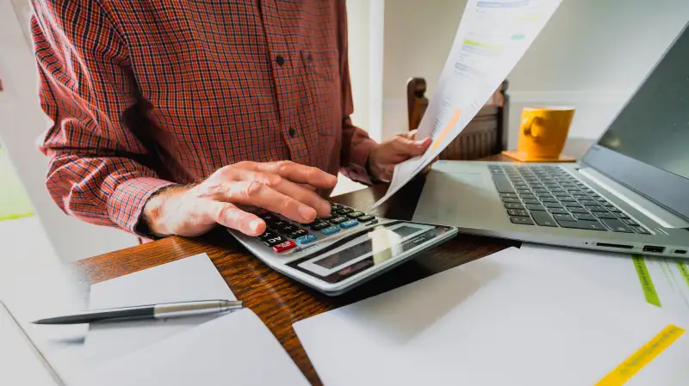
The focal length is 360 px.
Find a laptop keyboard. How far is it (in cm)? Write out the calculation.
Position in the image: (557, 200)
Edges: (493, 180), (648, 231)
Span in pixels = √((648 − 493)² + (231 − 180)²) = 163 px
True span ≈ 15.9 cm
Distance = focal length × true span ÷ span in pixels = 360 × 15.9 ÷ 163 = 35.1 cm
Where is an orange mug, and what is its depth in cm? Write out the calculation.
Position in the image: (544, 131)
Edges: (524, 155), (565, 107)
Span in pixels = √((565 − 524)² + (155 − 107)²) = 63 px
True span ≈ 11.2 cm
Distance = focal length × true span ÷ span in pixels = 360 × 11.2 ÷ 63 = 64.0 cm
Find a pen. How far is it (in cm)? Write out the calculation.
Position in the image: (146, 312)
Edges: (33, 322), (241, 303)
Span in pixels = √((241 − 33)² + (322 − 303)²) = 209 px
True span ≈ 13.0 cm
Distance = focal length × true span ÷ span in pixels = 360 × 13.0 ÷ 209 = 22.4 cm
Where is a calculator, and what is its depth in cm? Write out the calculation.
Position in the image: (339, 246)
Edges: (231, 234), (456, 232)
Span in pixels = √((456 − 231)² + (234 − 232)²) = 225 px
True span ≈ 16.5 cm
Distance = focal length × true span ÷ span in pixels = 360 × 16.5 ÷ 225 = 26.4 cm
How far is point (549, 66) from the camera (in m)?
0.87
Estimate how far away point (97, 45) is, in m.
0.37
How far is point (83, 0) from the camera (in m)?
0.36
